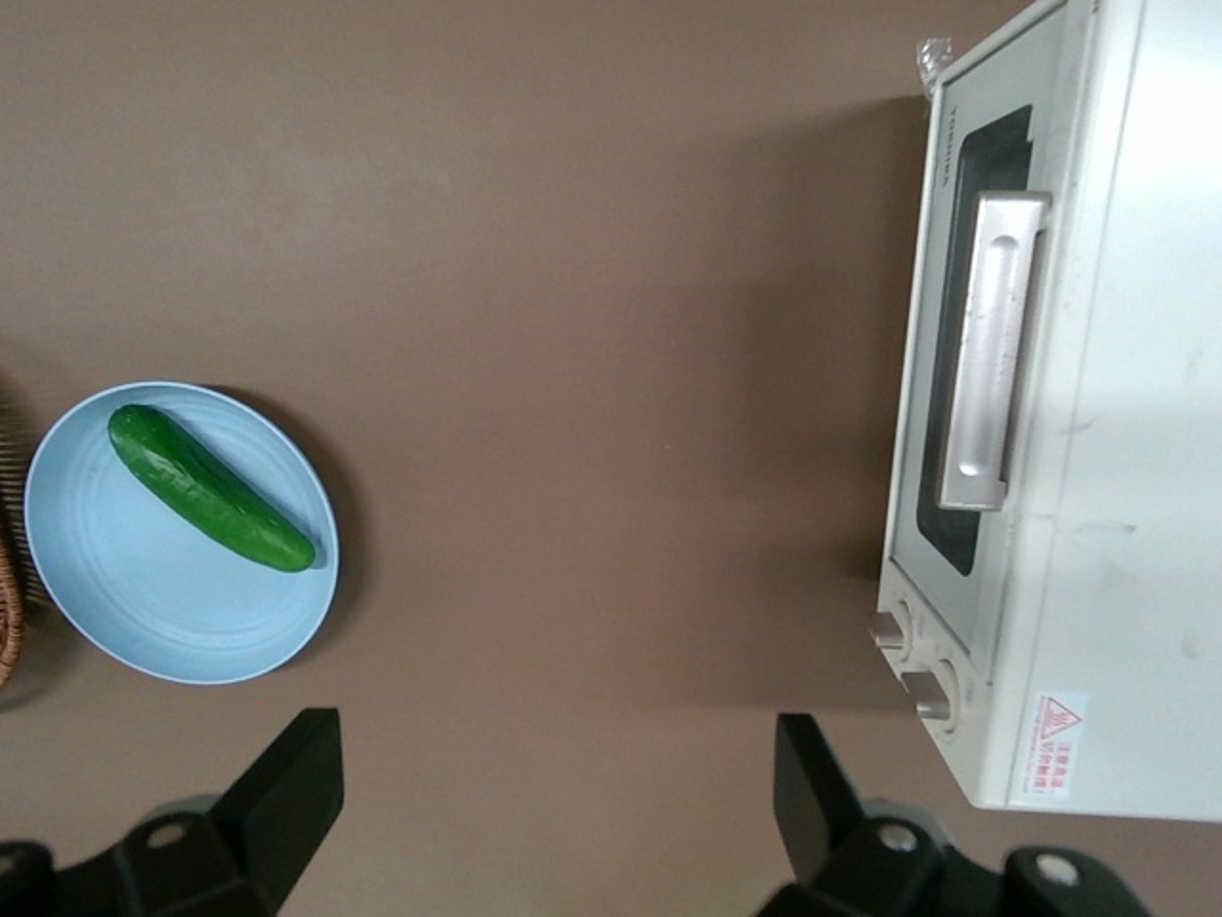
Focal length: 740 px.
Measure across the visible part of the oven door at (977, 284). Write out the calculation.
Real size ≈ 28.4 cm
Opposite edges: (941, 618), (1004, 44)
Size in the image = sqrt((1004 - 941)^2 + (618 - 44)^2) = 577 px
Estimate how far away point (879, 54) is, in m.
0.45
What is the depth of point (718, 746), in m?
0.56
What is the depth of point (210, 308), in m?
0.49
